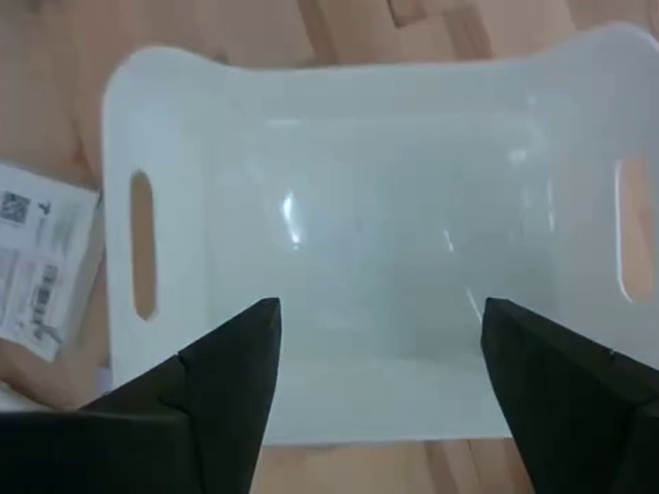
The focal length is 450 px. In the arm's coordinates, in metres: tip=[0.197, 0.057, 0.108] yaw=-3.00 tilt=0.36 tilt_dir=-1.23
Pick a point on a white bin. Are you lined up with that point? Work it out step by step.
White bin: pixel (390, 206)
Going straight down, the gripper lands at: (387, 282)
Gap right in the picture ≈ 0.002 m
Gap up in the picture ≈ 0.039 m
Picture right, in the arm's axes = (cos(yaw), sin(yaw)) = (cos(-3.00), sin(-3.00)) = (-0.990, -0.141)
Picture up, in the arm's axes = (-sin(yaw), cos(yaw)) = (0.141, -0.990)
Move = gap right × picture right + gap up × picture up = 0.002 × (-0.990, -0.141) + 0.039 × (0.141, -0.990) = (0.004, -0.039) m
Goal = tip + move = (0.197, 0.057) + (0.004, -0.039) = (0.201, 0.018) m
Distance to move = √(0.004² + (-0.039)²) = 0.039 m
Lined up (within 0.02 m)? 0.039 ≥ 0.02, so no
